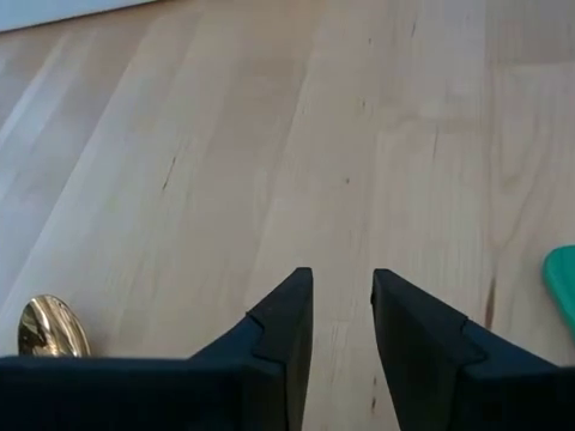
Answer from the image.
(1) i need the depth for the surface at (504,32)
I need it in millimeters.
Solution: Approx. 200 mm
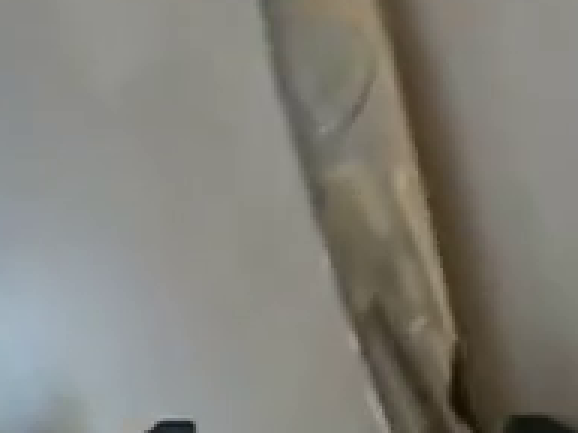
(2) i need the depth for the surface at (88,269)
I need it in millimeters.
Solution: Approx. 169 mm
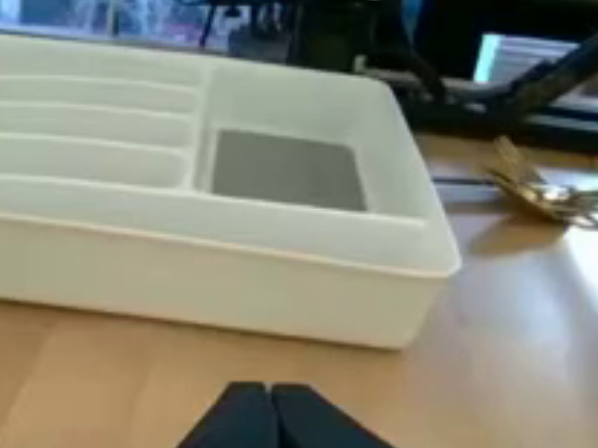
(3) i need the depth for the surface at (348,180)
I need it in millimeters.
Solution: Approx. 627 mm
